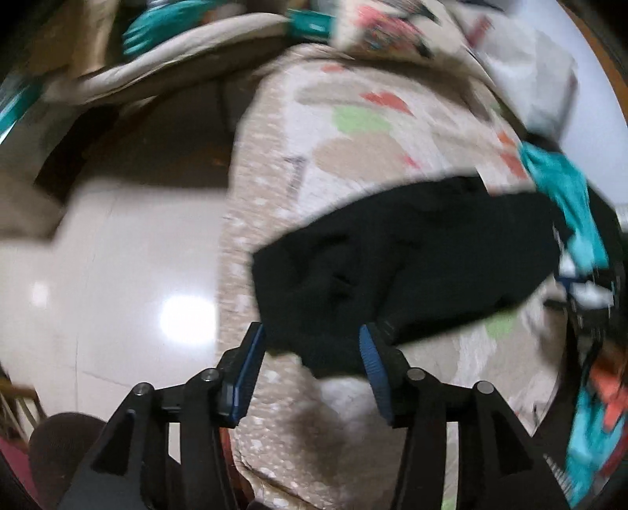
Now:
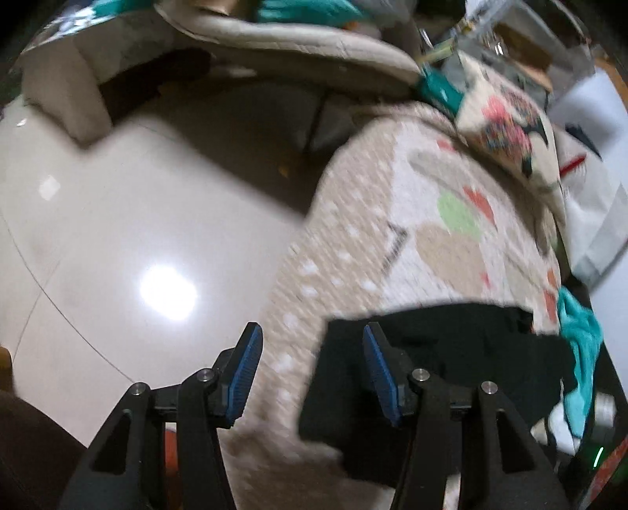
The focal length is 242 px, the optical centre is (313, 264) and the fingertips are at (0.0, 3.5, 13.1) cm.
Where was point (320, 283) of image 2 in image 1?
[247, 231]
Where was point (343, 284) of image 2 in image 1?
[263, 222]
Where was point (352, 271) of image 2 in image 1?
[266, 209]
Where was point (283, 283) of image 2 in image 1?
[224, 245]
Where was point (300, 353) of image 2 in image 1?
[249, 288]
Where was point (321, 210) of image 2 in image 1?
[235, 177]
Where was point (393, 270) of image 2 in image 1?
[301, 192]
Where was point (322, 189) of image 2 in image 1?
[232, 160]
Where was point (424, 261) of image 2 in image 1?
[327, 172]
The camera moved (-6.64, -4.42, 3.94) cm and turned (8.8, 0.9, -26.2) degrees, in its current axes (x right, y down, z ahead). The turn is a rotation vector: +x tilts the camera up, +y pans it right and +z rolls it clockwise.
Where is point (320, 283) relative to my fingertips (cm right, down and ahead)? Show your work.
Same point in image 1: (247, 231)
Lens distortion: small
With the camera's turn undone = (247, 231) rotated by (-8.8, -0.9, 26.2) degrees = (257, 241)
Parallax in x = 257 - 320 = -63 px
Pixels from centre = 257 - 313 = -56 px
Depth = (focal length × move right - pixels from centre × move ahead) / parallax = (242 × (-6.64) - (-56) × 3.94) / (-63) = (-1606.88 - (-220.64)) / (-63) = -1386.24 / (-63) = 22.0 cm
Right of the camera = (x - centre x) × depth / focal length = (320 - 313) × 22.0 / 242 = 0.6 cm
Down from the camera = (y - centre y) × depth / focal length = (283 - 264) × 22.0 / 242 = 1.7 cm
Offset = (right, down, depth) - fingertips = (0.6, 1.7, 22.0) - (0.0, 3.5, 13.1) = (0.6, -1.8, 8.9) cm
Between the fingers? no
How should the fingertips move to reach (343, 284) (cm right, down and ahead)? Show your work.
Same point in image 1: (263, 222)
Lens distortion: small
With the camera's turn undone = (263, 222) rotated by (-8.8, -0.9, 26.2) degrees = (275, 240)
Parallax in x = 275 - 343 = -68 px
Pixels from centre = 275 - 313 = -38 px
Depth = (focal length × move right - pixels from centre × move ahead) / parallax = (242 × (-6.64) - (-38) × 3.94) / (-68) = (-1606.88 - (-149.72)) / (-68) = -1457.16 / (-68) = 21.4 cm
Right of the camera = (x - centre x) × depth / focal length = (343 - 313) × 21.4 / 242 = 2.7 cm
Down from the camera = (y - centre y) × depth / focal length = (284 - 264) × 21.4 / 242 = 1.8 cm
Offset = (right, down, depth) - fingertips = (2.7, 1.8, 21.4) - (0.0, 3.5, 13.1) = (2.7, -1.7, 8.3) cm
Between the fingers? no
